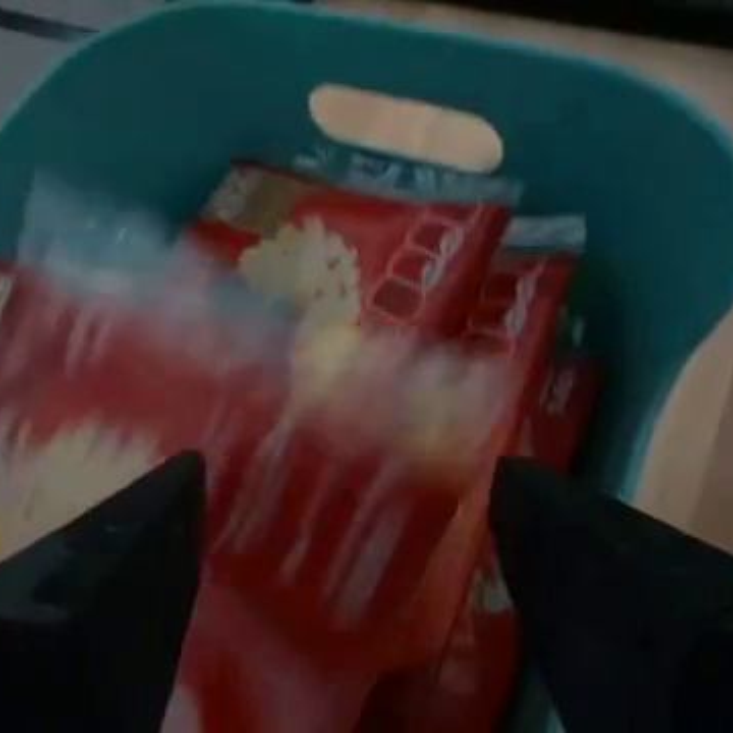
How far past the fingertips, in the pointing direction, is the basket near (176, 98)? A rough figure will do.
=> 12cm or so.
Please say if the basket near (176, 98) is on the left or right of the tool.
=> It's left for the basket near (176, 98).
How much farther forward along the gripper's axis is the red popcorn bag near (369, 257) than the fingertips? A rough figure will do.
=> I'd say 8cm.
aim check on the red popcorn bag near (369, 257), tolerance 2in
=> Yes
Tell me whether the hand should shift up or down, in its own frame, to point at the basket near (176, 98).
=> It's up.
